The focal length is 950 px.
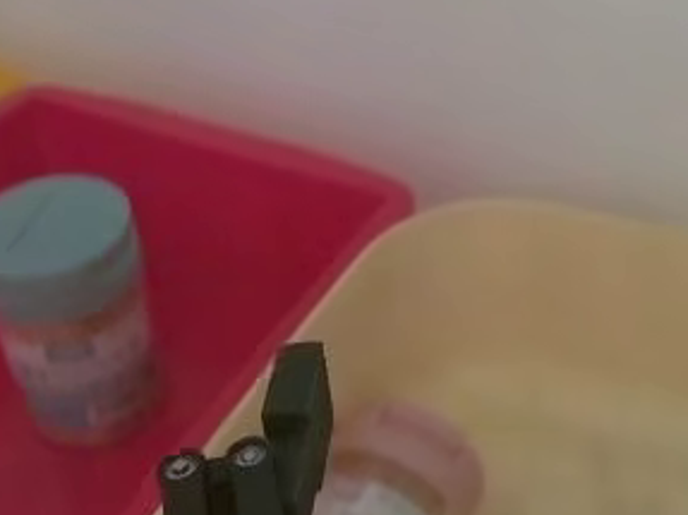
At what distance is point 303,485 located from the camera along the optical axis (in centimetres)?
15.6

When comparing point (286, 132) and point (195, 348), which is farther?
point (286, 132)

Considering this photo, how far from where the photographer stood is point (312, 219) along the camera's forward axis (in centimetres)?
35.3

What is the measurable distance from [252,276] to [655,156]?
163 mm

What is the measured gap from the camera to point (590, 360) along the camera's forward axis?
336mm

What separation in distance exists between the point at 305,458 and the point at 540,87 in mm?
212

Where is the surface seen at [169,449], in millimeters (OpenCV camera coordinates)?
(-58, 64, 336)

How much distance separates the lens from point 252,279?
384 mm

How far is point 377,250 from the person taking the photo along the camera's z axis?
30.0cm

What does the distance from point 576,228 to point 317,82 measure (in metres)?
0.133

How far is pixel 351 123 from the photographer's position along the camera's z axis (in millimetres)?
391

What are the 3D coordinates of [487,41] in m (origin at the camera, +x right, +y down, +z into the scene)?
(0.052, -0.078, 0.334)

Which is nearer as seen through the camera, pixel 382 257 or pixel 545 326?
pixel 382 257

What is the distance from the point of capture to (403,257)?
1.021ft

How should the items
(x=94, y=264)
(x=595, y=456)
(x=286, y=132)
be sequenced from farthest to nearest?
(x=286, y=132), (x=595, y=456), (x=94, y=264)

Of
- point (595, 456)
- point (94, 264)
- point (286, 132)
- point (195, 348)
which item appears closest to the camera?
point (94, 264)

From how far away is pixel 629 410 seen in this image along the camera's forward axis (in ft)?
1.096

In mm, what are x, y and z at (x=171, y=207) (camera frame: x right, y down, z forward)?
(-66, -20, 385)

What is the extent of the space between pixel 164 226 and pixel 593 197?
0.560ft

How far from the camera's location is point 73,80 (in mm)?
459

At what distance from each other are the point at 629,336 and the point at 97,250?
0.579 feet

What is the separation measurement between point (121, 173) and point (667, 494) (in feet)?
0.786
